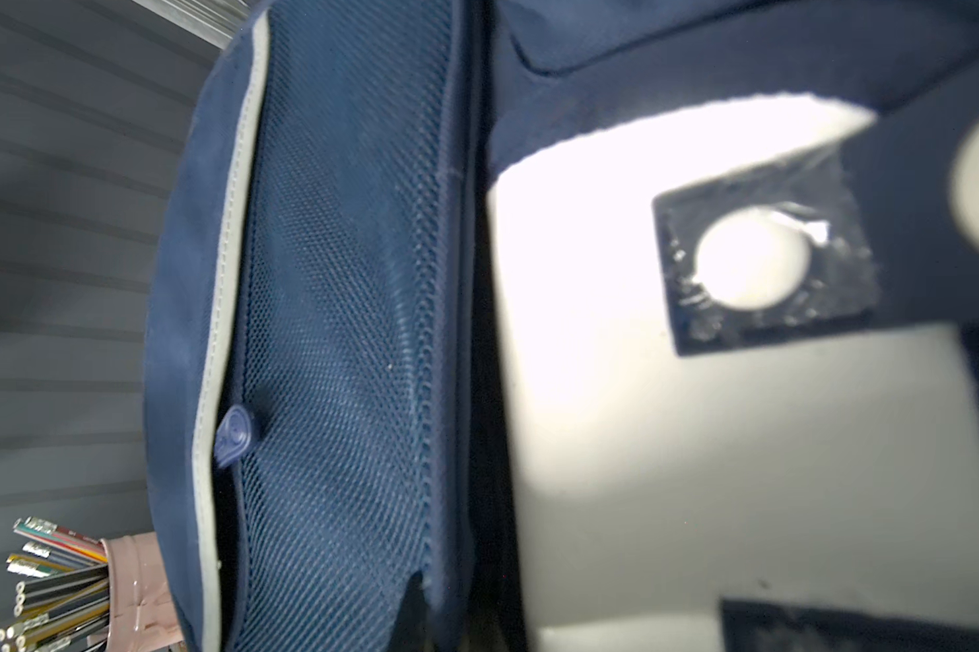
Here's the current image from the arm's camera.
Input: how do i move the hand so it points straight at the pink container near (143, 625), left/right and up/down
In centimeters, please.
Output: 24.3 left, 26.2 down
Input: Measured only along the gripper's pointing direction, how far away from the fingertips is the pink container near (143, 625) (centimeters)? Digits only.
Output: 16.5
